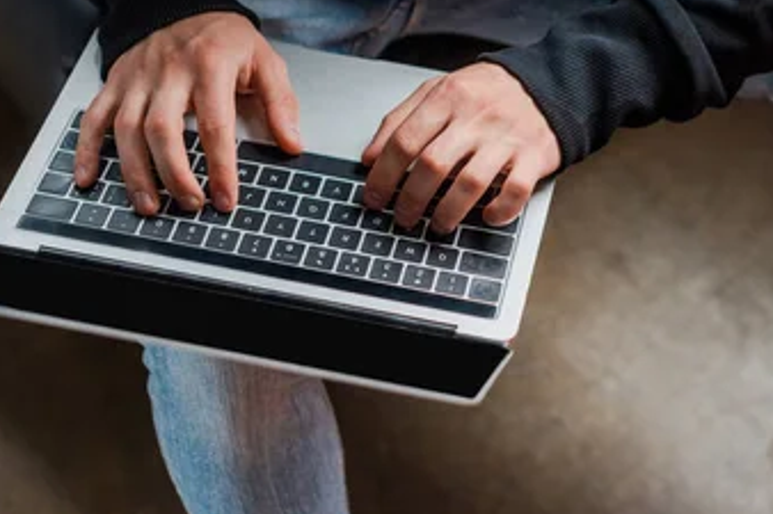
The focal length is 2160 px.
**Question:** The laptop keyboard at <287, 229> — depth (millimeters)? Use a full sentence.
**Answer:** From where the picture was taken, the laptop keyboard at <287, 229> is about 1219 millimeters away.

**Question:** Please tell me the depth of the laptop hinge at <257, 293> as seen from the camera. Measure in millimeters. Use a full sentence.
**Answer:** Measured from the camera, the laptop hinge at <257, 293> is 1204 millimeters away.

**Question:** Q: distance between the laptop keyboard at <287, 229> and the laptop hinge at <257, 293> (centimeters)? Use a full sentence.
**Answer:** The 3D distance between the laptop keyboard at <287, 229> and the laptop hinge at <257, 293> comes to 4.1 centimeters.

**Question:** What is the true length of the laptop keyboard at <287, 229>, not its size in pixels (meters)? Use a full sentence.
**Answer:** The maximum extent of the laptop keyboard at <287, 229> is roughly 0.268 meters.

